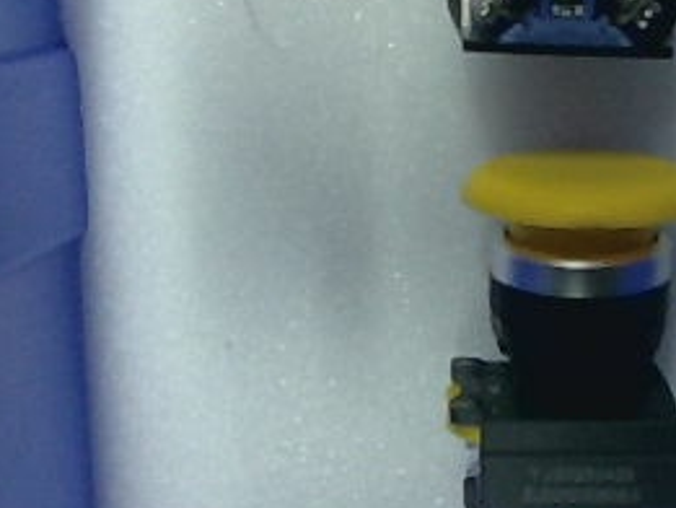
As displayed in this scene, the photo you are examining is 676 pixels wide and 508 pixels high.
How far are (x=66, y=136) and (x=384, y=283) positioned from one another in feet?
0.196

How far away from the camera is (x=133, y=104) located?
0.706ft

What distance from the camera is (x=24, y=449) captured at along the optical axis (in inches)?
7.98

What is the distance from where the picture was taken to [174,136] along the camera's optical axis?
216 mm

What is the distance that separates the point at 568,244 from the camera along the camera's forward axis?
0.186m

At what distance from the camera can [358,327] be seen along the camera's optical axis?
0.220 m

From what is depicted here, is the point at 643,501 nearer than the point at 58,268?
Yes

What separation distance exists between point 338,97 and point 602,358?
65 millimetres

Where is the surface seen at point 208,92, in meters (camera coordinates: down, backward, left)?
(-0.028, -0.213, 0.022)

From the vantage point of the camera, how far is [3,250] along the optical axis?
191 mm

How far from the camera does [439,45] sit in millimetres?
207

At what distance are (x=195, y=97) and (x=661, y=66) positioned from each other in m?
0.081

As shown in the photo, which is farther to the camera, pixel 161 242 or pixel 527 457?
pixel 161 242

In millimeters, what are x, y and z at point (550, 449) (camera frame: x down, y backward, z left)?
(31, -189, -33)

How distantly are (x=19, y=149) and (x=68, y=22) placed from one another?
0.099 feet

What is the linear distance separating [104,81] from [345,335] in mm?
61

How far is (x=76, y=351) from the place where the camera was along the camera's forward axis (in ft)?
0.726

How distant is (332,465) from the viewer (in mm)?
226

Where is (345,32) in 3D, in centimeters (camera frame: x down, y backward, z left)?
(-3.8, -20.8, -0.1)
